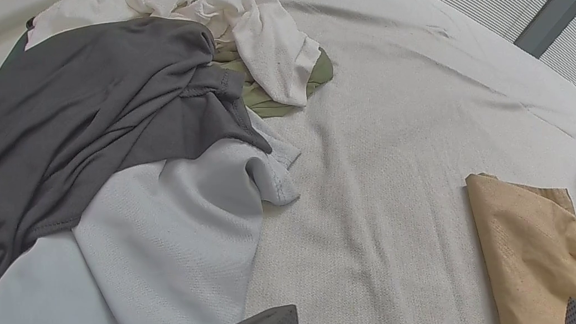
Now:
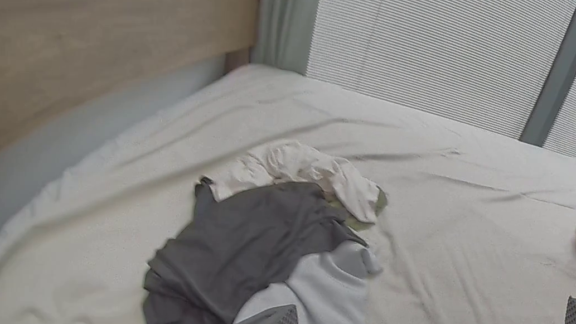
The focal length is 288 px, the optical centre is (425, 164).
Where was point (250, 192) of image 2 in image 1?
[73, 35]
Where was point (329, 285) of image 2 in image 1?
[157, 239]
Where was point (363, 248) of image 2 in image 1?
[256, 158]
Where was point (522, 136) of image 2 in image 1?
[516, 46]
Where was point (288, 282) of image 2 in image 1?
[75, 232]
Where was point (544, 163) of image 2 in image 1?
[543, 78]
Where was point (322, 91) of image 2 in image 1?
out of view
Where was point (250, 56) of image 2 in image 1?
out of view
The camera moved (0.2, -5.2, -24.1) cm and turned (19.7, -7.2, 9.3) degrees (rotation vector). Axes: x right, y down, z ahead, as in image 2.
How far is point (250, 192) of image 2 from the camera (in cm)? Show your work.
Match in image 1: (73, 35)
Lens distortion: too large to triangulate
Depth ≈ 42.2 cm
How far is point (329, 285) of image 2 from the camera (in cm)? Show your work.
Match in image 1: (157, 239)
Lens distortion: too large to triangulate
Depth ≈ 36.3 cm
